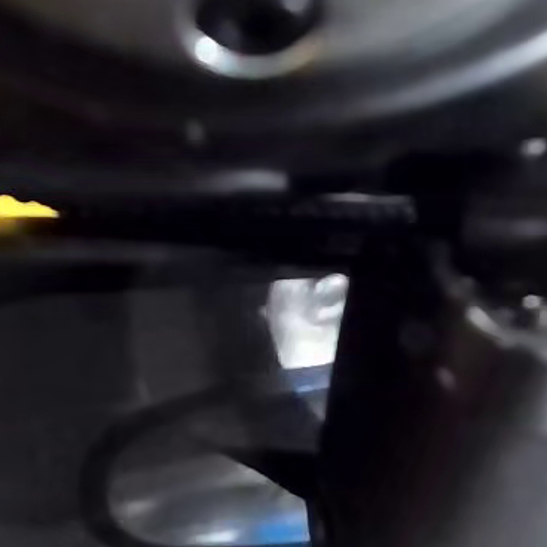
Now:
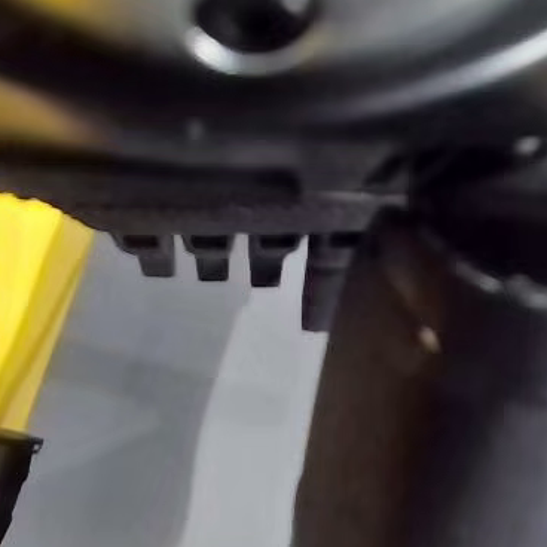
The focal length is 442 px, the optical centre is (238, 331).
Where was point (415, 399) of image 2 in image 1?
on the gripper
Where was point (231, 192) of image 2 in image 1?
on the gripper
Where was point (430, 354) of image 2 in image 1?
on the gripper
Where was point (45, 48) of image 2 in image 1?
on the gripper
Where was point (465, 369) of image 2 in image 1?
on the gripper
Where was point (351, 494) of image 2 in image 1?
on the gripper
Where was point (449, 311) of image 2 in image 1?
on the gripper
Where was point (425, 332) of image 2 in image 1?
on the gripper
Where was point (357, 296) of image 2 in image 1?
on the gripper
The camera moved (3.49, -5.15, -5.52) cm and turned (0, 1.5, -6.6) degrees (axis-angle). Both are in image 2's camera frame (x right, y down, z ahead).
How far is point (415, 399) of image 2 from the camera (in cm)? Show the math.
Same point in image 1: it moves with the camera, so can't triangulate
Depth by eye: about 4.5 cm
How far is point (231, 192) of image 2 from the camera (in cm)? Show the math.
Same point in image 1: it moves with the camera, so can't triangulate
Depth by eye: about 5.7 cm
